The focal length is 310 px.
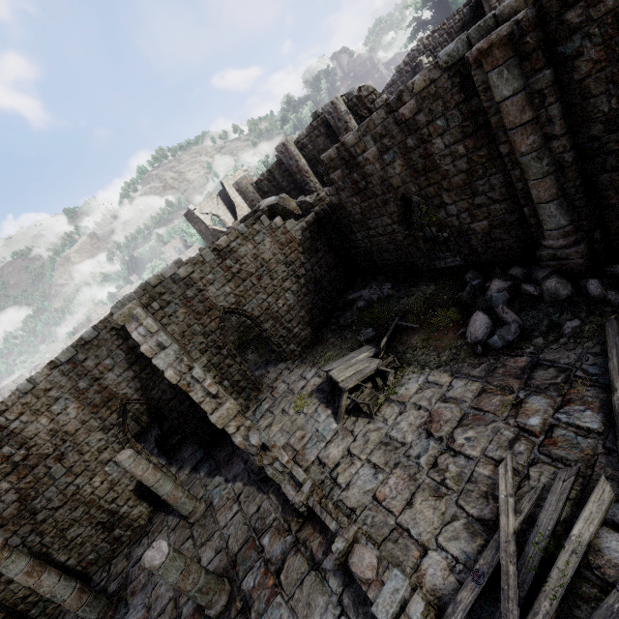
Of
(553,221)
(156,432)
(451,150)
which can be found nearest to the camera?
(553,221)

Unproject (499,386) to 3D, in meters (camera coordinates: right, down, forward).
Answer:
(4.64, 1.88, 7.56)

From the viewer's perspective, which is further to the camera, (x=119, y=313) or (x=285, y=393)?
(x=285, y=393)

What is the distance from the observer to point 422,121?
351 inches

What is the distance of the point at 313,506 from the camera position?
7418 mm

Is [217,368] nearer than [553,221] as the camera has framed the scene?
No

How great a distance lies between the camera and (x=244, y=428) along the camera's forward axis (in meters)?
8.70

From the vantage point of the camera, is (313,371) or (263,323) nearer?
(313,371)

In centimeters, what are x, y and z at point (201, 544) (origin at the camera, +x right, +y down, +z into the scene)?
(-327, 712, 940)

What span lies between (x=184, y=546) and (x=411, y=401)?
27.7ft

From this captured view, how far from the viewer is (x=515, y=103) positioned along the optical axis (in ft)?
22.0

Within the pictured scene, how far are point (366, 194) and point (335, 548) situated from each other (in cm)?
1140

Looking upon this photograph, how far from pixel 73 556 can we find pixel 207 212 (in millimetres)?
31376

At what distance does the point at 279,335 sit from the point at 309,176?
1344 centimetres

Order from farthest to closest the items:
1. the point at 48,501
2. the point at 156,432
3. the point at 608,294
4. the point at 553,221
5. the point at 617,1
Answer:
the point at 156,432 → the point at 48,501 → the point at 553,221 → the point at 608,294 → the point at 617,1

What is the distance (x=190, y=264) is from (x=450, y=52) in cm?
1086

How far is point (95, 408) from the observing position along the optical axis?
11523 mm

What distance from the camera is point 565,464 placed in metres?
5.57

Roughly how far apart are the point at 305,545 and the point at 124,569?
26.2ft

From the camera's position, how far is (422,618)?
4539mm

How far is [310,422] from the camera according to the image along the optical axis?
1090 centimetres

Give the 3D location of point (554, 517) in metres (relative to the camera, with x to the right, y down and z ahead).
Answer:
(3.97, 3.37, 5.01)

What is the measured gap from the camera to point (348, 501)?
759 cm
